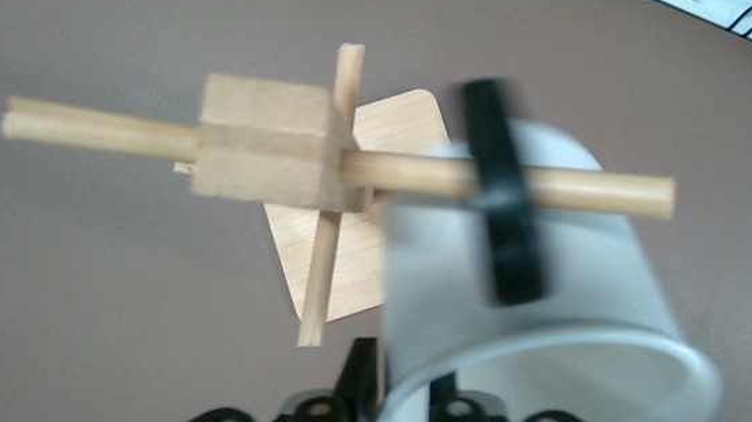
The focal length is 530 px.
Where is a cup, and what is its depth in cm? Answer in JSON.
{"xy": [638, 366], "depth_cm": 17.7}
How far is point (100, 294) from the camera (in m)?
0.43
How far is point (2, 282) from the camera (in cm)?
42.2
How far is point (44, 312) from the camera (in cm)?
42.2
